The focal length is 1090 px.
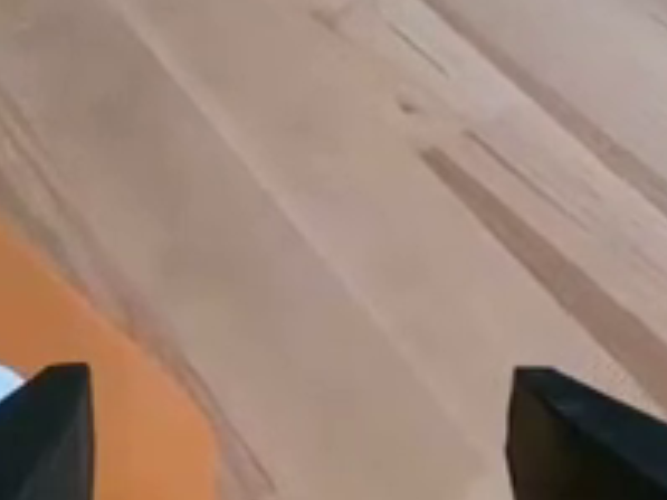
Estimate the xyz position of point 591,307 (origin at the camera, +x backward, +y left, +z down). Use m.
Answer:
(-0.287, -0.065, 0.014)

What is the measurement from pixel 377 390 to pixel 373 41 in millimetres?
129

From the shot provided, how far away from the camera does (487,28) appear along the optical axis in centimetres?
35.6

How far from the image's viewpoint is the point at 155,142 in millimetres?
319

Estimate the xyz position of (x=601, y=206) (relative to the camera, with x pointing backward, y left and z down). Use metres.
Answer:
(-0.309, -0.072, -0.012)

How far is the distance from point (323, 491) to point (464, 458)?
34mm

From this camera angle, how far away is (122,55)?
34.4 centimetres

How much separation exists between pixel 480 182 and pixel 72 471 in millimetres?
233

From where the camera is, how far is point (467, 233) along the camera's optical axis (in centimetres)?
30.1

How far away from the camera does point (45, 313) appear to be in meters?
0.213

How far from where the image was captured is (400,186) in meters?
0.311

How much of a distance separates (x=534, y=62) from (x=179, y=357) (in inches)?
5.92

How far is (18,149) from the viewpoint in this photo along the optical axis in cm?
31.5

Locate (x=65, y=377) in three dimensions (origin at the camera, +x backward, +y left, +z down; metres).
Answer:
(-0.102, 0.026, 0.012)

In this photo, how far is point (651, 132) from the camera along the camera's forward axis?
327mm

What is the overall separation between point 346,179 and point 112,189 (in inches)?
2.62

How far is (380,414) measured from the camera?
265 millimetres

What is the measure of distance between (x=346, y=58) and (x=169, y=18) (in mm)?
61
